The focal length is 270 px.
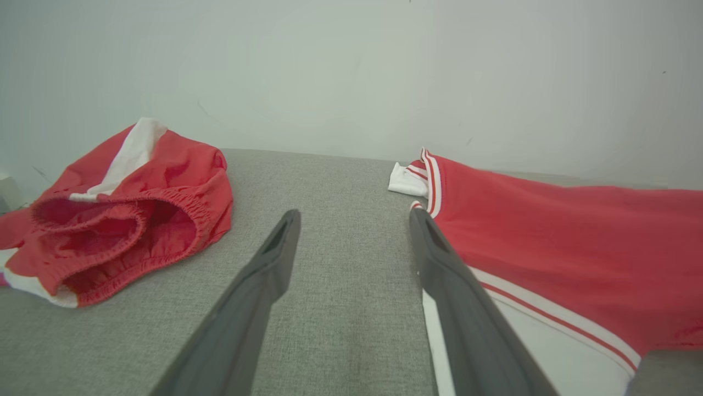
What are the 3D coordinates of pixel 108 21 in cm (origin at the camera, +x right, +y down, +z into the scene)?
(-46.5, -36.0, 48.2)

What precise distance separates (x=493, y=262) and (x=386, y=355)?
12.4cm

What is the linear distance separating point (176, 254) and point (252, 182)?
0.14 metres

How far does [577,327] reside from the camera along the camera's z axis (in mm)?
193

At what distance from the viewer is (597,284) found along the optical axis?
0.687 ft

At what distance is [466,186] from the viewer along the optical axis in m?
0.30

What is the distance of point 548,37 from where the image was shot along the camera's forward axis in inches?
19.77

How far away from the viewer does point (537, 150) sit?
61.6 centimetres

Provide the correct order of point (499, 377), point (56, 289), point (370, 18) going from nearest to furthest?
point (499, 377), point (56, 289), point (370, 18)

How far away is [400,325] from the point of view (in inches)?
7.69

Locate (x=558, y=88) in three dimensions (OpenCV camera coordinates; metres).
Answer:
(0.434, -0.255, 0.549)

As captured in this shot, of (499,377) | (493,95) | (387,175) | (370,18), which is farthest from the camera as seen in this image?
(493,95)

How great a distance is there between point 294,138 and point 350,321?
1.600ft

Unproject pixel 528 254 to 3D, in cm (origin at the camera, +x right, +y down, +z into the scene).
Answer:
(15.8, 4.0, 23.8)

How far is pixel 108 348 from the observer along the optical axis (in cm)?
17.0

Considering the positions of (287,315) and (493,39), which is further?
(493,39)

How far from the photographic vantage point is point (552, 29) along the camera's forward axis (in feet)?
1.62

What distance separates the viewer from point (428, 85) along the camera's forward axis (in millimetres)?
546

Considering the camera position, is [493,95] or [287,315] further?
[493,95]

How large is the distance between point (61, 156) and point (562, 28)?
1.14m

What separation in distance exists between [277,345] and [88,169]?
0.24 m

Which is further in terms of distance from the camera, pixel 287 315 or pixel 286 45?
pixel 286 45

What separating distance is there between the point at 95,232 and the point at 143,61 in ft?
1.63
